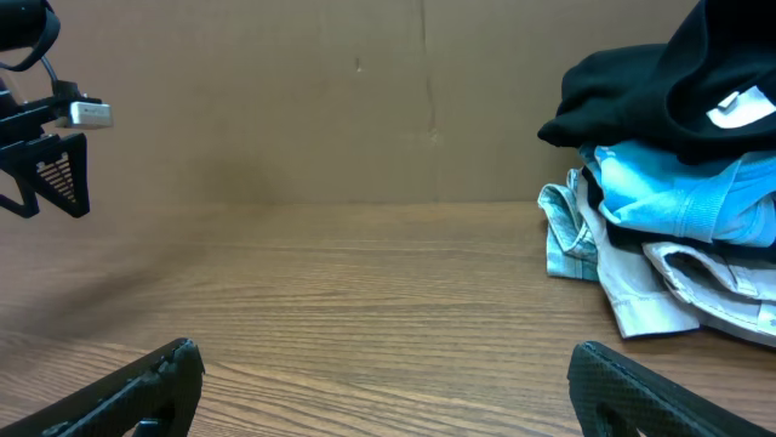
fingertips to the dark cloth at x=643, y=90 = 12 inches
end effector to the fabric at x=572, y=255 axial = 11 inches
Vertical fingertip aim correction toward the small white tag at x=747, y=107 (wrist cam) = up
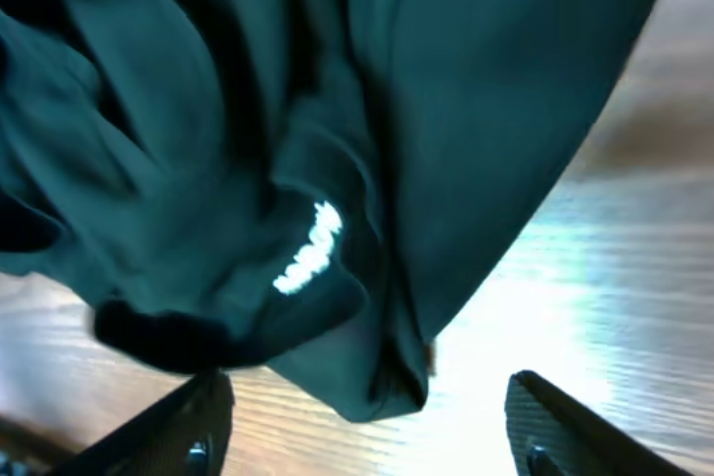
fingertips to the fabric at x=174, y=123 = 3 inches
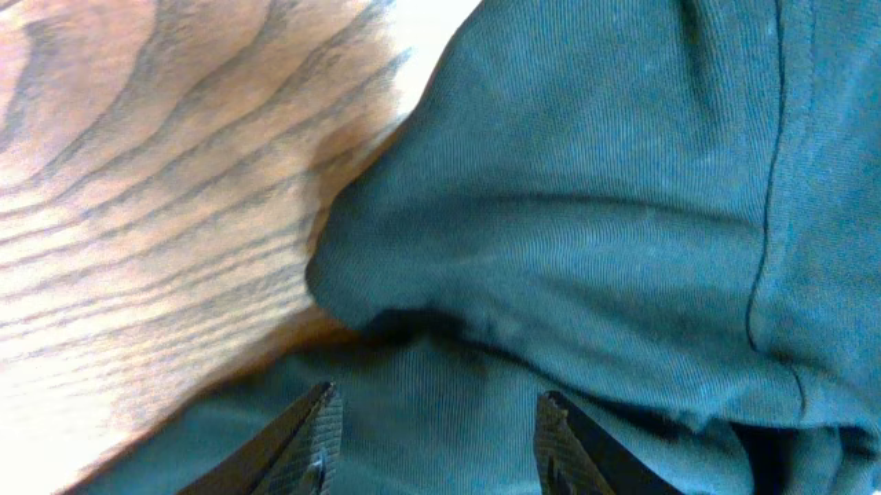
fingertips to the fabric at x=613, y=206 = 3 inches
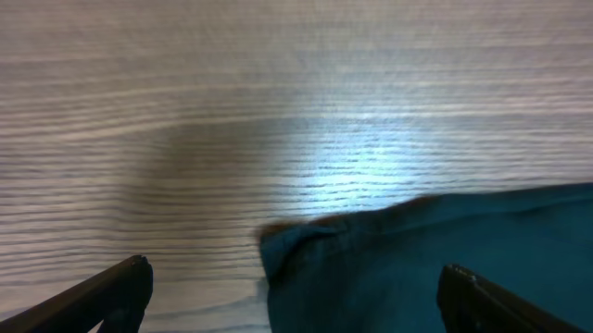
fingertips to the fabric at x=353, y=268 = 3 inches
